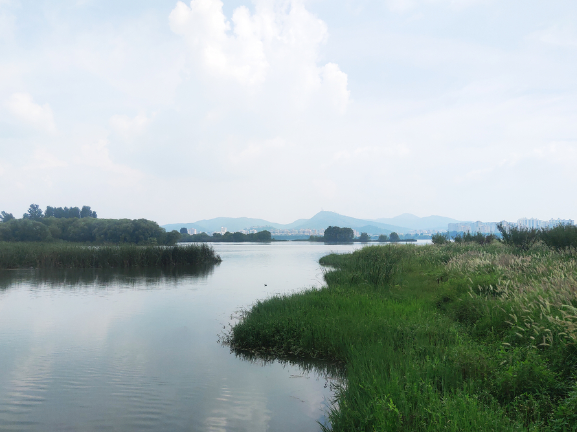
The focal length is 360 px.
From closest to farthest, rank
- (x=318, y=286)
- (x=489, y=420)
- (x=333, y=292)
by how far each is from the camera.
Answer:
(x=489, y=420)
(x=333, y=292)
(x=318, y=286)

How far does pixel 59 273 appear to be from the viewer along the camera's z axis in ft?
77.7

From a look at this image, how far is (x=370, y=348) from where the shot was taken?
21.5 ft

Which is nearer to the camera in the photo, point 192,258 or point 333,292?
point 333,292

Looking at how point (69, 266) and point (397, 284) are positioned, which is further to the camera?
point (69, 266)

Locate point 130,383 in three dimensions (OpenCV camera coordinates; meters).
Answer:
(-3.02, 3.22, 6.59)

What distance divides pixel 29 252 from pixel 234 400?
93.3 feet

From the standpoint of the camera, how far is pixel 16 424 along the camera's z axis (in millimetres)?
5024

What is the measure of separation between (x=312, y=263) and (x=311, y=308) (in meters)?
26.6

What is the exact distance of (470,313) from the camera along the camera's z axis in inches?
343

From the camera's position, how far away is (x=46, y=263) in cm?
2715

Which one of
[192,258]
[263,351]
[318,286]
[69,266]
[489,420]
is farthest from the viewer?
[192,258]

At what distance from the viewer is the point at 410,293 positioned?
11.9 metres

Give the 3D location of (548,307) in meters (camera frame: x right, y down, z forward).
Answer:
(3.95, 1.41, 5.61)

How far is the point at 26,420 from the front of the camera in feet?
16.8

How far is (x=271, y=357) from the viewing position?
27.0 ft

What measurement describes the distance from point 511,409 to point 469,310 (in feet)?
17.3

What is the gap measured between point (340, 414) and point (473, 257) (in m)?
12.9

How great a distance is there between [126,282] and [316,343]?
15997 mm

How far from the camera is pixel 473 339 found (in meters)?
6.97

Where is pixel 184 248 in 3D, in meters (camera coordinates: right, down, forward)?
(-9.74, 3.07, 32.90)

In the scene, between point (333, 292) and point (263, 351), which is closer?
point (263, 351)

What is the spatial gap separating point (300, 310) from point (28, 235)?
205 ft
